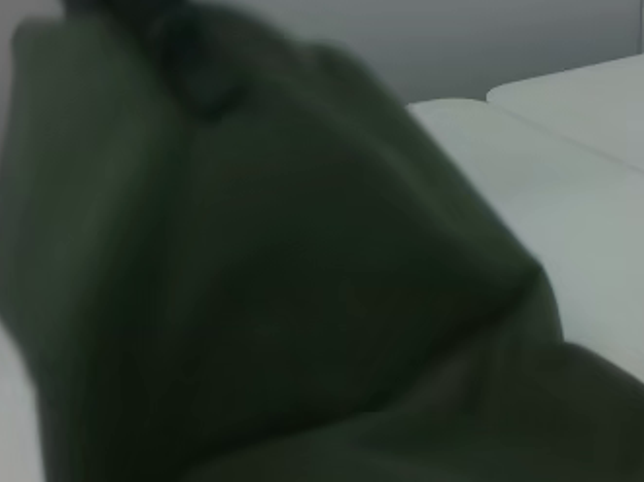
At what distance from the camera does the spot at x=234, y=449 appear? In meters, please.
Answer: 0.422 meters
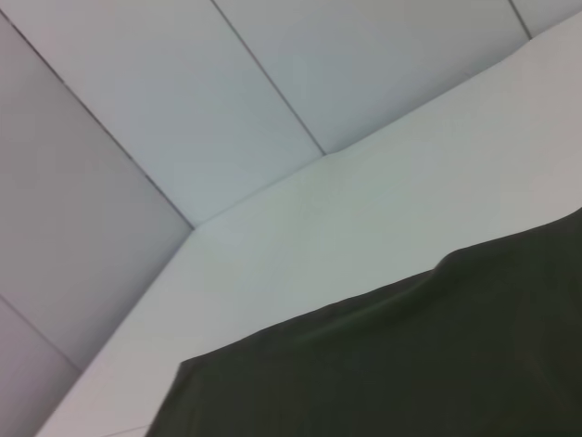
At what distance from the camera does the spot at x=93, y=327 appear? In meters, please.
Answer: 1.122 meters
